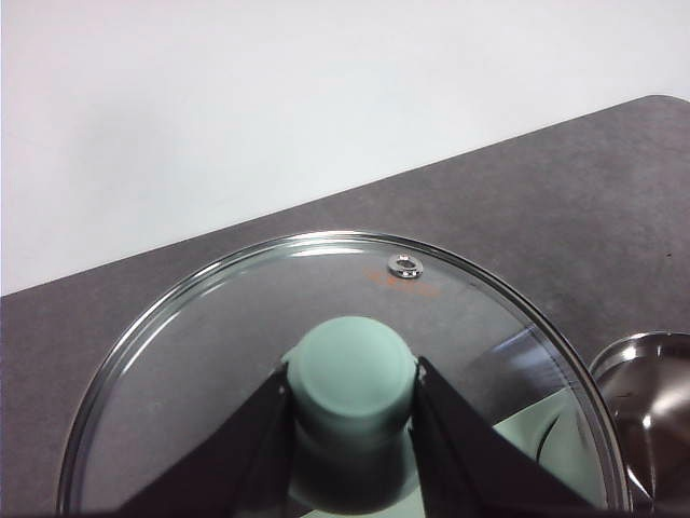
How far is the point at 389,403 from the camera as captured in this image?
0.10 metres

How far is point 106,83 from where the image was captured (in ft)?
1.49

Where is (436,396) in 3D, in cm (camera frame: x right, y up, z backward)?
(1.7, -2.7, -9.8)

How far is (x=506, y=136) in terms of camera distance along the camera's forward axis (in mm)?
771

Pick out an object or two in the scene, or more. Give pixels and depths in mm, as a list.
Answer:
- mint-green knob [350, 371]: 109 mm
- lid [215, 356]: 154 mm

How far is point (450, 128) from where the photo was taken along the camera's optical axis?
0.70 m

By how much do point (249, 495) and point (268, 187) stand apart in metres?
0.56

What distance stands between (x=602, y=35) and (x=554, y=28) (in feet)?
0.35

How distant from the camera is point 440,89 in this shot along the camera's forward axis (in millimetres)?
649

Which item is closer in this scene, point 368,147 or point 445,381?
point 445,381

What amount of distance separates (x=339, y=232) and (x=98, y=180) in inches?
16.48

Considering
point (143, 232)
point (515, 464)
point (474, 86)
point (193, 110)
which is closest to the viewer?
point (515, 464)

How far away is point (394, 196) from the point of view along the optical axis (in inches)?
26.27

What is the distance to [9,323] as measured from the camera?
51.0 cm

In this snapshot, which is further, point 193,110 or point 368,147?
point 368,147

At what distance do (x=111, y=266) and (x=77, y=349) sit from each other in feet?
0.37

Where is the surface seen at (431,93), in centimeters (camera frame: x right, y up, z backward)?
(10.3, 21.9, -64.5)

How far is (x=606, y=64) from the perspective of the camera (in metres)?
0.78
